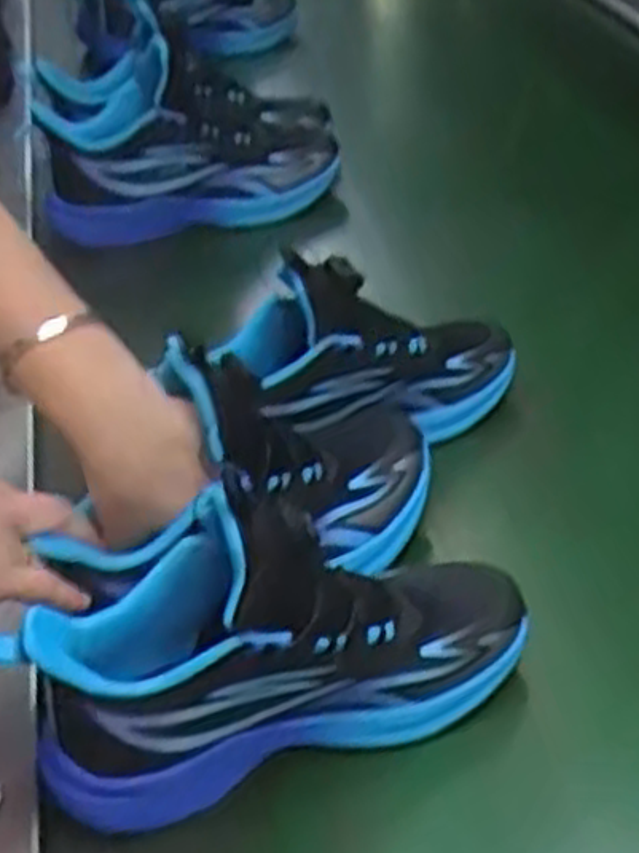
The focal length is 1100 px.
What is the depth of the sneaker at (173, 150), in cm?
98.6
